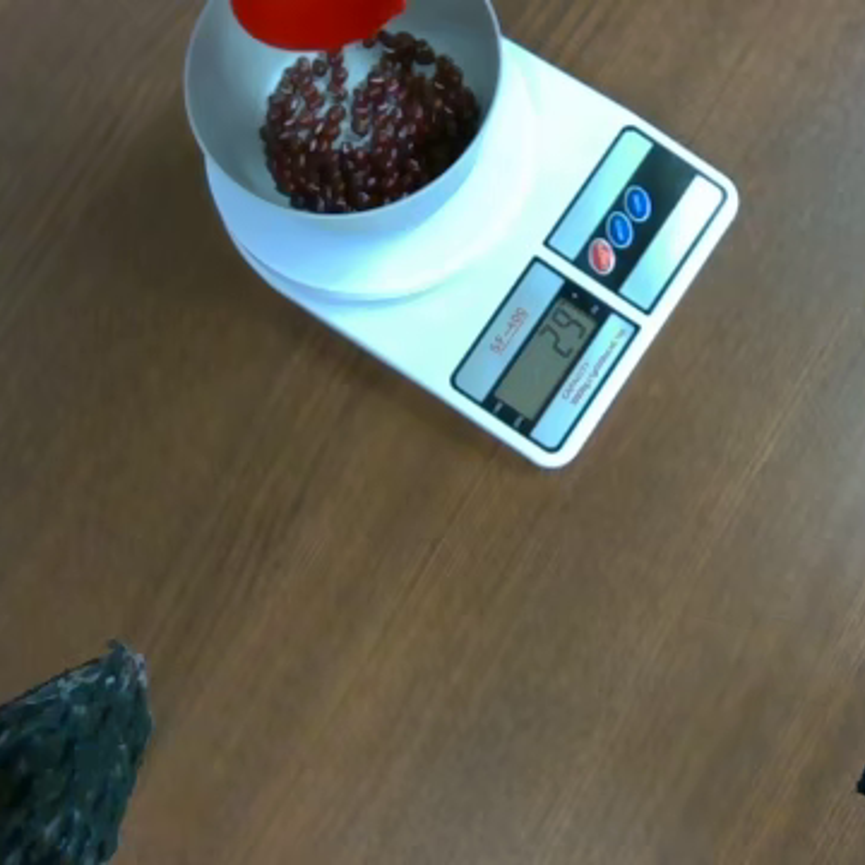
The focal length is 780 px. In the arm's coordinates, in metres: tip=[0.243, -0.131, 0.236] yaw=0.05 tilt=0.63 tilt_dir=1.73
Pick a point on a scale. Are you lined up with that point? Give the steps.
Scale: pixel (512, 299)
Going straight down, the gripper lands at: (564, 607)
Error right in the picture ≈ -0.023 m
Error up in the picture ≈ 0.130 m
Picture right, in the arm's axes = (cos(yaw), sin(yaw)) = (cos(0.05), sin(0.05)) = (0.999, 0.050)
Picture up, in the arm's axes = (-sin(yaw), cos(yaw)) = (-0.050, 0.999)
Move = error right × picture right + error up × picture up = -0.023 × (0.999, 0.050) + 0.130 × (-0.050, 0.999) = (-0.029, 0.129) m
Target = tip + move = (0.243, -0.131) + (-0.029, 0.129) = (0.214, -0.002) m
Distance to move = √((-0.029)² + 0.129²) = 0.132 m
Lined up (within 0.02 m)? 0.132 ≥ 0.02, so no
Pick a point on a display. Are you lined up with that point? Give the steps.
Display: pixel (565, 327)
Going straight down, the gripper lands at: (564, 607)
Error right in the picture ≈ 0.000 m
Error up in the picture ≈ 0.118 m
Picture right, in the arm's axes = (cos(yaw), sin(yaw)) = (cos(0.05), sin(0.05)) = (0.999, 0.050)
Picture up, in the arm's axes = (-sin(yaw), cos(yaw)) = (-0.050, 0.999)
Move = error right × picture right + error up × picture up = 0.000 × (0.999, 0.050) + 0.118 × (-0.050, 0.999) = (-0.006, 0.118) m
Target = tip + move = (0.243, -0.131) + (-0.006, 0.118) = (0.237, -0.013) m
Distance to move = √((-0.006)² + 0.118²) = 0.118 m
Lined up (within 0.02 m)? 0.118 ≥ 0.02, so no
